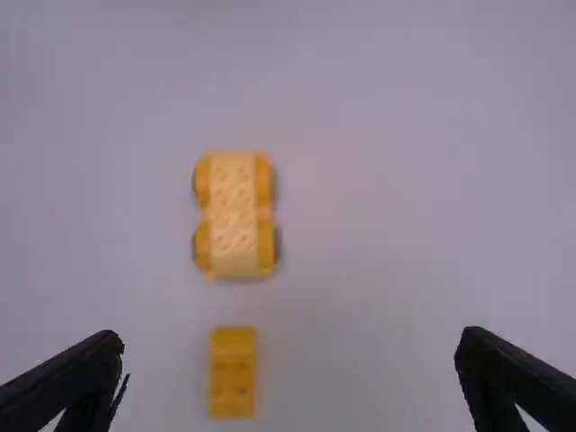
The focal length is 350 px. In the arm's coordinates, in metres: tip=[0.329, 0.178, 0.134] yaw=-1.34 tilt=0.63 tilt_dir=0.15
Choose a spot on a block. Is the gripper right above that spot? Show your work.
Block: at (232, 391)
Where the gripper would land: (279, 306)
Error right in the picture ≈ -0.031 m
Error up in the picture ≈ -0.053 m
Picture right, in the arm's axes = (cos(yaw), sin(yaw)) = (cos(-1.34), sin(-1.34)) = (0.229, -0.973)
Picture up, in the arm's axes = (-sin(yaw), cos(yaw)) = (0.973, 0.229)
Move = error right × picture right + error up × picture up = -0.031 × (0.229, -0.973) + (-0.053) × (0.973, 0.229) = (-0.059, 0.018) m
Goal = tip + move = (0.329, 0.178) + (-0.059, 0.018) = (0.270, 0.196) m
Distance to move = √((-0.059)² + 0.018²) = 0.062 m
Lined up (within 0.02 m)? 0.062 ≥ 0.02, so no
